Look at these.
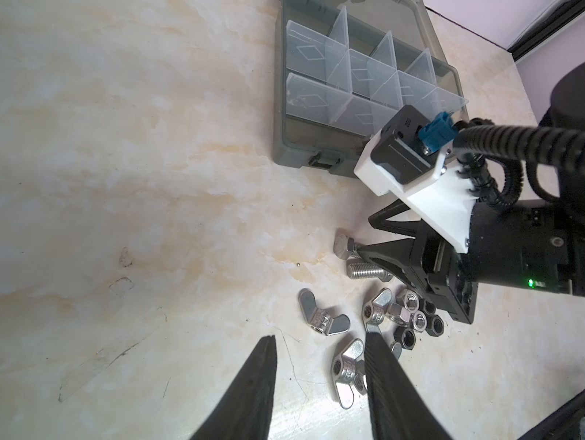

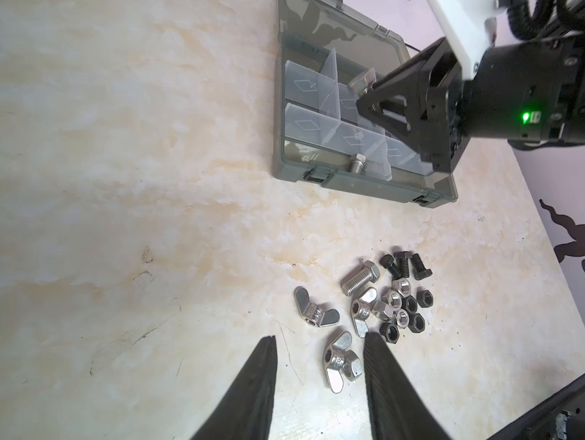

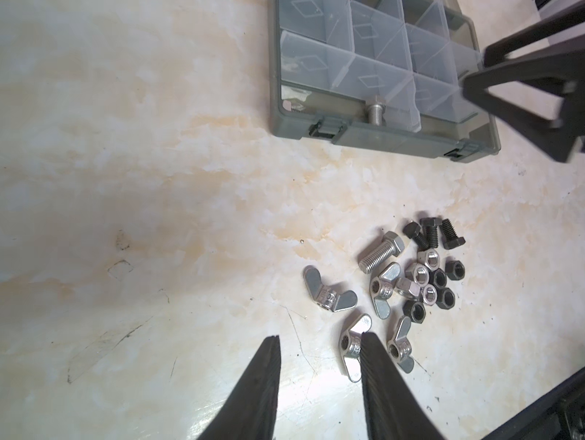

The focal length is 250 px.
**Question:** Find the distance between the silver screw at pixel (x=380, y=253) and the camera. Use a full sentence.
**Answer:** The silver screw at pixel (x=380, y=253) has a depth from the camera of 25.0 cm.

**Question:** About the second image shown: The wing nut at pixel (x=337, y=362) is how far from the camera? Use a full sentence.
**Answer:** The distance between the lens and the wing nut at pixel (x=337, y=362) is 25.7 cm.

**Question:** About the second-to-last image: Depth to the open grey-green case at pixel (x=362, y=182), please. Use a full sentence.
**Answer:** Measured from the camera, the open grey-green case at pixel (x=362, y=182) is 31.0 cm away.

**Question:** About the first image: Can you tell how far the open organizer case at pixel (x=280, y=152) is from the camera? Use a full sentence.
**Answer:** The open organizer case at pixel (x=280, y=152) lies at roughly 24.2 cm from the camera.

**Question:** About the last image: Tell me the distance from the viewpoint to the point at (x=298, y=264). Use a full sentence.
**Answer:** Looking through the camera, the point at (x=298, y=264) is about 23.7 cm away.

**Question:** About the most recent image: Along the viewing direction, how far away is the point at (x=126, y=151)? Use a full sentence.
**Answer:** The point at (x=126, y=151) appears at a camera distance of 21.1 cm.

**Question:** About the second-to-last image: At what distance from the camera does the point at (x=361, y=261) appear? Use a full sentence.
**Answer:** The z-distance from the camera to the point at (x=361, y=261) is 32.3 cm.

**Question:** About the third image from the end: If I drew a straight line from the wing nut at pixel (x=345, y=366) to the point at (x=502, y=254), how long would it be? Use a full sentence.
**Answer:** Measured point to point, the wing nut at pixel (x=345, y=366) and the point at (x=502, y=254) are 15.9 cm apart.

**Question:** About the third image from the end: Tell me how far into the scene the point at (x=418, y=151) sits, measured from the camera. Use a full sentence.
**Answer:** Measured from the camera, the point at (x=418, y=151) is 13.0 cm away.

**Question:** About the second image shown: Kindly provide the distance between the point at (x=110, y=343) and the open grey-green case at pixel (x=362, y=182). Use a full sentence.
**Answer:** The point at (x=110, y=343) and the open grey-green case at pixel (x=362, y=182) sit about 28.9 cm from each other.

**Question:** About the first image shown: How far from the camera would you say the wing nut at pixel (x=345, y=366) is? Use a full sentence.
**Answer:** Along the camera's viewing axis, the wing nut at pixel (x=345, y=366) is 22.8 cm out.

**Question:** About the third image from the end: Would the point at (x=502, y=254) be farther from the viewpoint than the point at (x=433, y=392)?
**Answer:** No.

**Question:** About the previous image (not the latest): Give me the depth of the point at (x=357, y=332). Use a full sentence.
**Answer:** The z-distance from the camera to the point at (x=357, y=332) is 28.8 cm.

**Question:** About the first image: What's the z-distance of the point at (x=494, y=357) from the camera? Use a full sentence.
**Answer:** Looking through the camera, the point at (x=494, y=357) is about 31.3 cm away.

